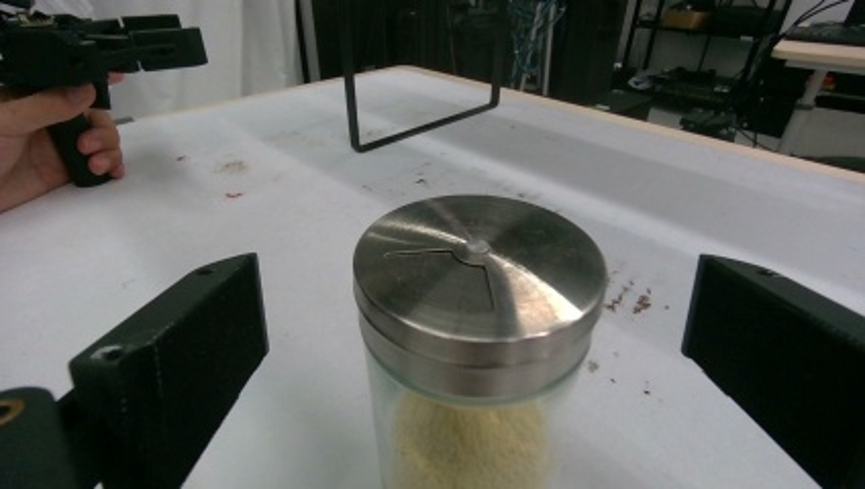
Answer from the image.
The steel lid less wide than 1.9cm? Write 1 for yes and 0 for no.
0
